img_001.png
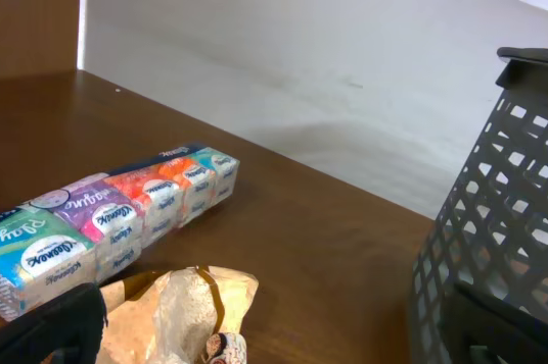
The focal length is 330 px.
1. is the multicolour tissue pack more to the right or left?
left
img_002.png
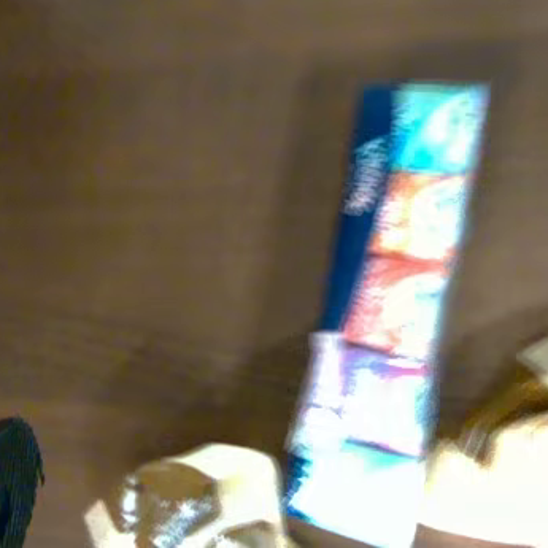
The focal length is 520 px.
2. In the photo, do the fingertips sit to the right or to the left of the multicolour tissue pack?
left
